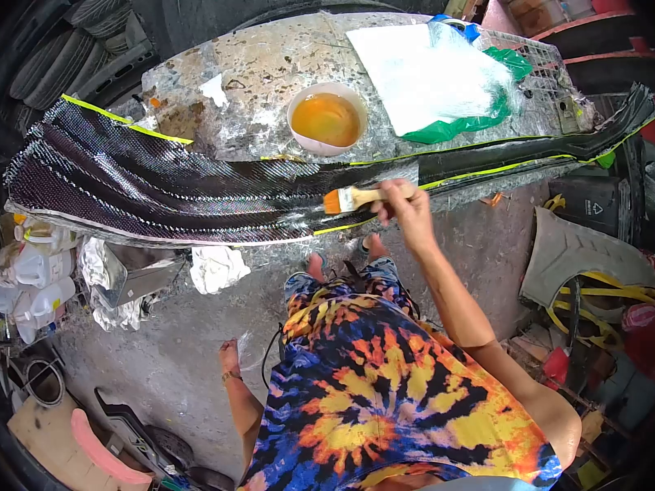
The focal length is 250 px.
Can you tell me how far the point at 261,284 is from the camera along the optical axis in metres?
1.400

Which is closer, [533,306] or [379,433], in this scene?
[379,433]

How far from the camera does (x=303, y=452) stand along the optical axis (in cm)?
19.7

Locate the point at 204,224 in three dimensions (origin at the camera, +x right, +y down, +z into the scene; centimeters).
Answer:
(-20.3, -3.4, 37.9)

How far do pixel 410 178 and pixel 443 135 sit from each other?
151 millimetres

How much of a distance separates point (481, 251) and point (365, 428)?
70.49 inches

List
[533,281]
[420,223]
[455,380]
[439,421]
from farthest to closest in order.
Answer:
[533,281]
[420,223]
[455,380]
[439,421]

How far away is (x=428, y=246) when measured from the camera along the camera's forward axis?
1.200ft

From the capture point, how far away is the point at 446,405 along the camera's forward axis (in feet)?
0.665

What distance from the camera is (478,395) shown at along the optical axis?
0.659 ft

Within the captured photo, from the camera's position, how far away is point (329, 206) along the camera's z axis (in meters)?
0.425

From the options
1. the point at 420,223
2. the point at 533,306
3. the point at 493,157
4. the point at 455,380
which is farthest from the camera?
the point at 533,306

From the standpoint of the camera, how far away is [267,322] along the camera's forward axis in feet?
4.820

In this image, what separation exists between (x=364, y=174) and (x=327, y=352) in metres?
0.328

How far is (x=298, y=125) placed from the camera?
0.579 metres

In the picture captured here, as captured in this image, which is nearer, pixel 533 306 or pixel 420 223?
pixel 420 223

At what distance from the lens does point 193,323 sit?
4.649 feet

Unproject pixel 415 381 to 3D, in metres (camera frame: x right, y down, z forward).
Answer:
(0.104, 0.160, 0.251)

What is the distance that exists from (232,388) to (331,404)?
35.3cm

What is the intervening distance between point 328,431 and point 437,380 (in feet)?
0.447

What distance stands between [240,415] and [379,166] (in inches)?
22.85

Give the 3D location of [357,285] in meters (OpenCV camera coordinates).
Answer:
(0.078, 0.103, 0.638)
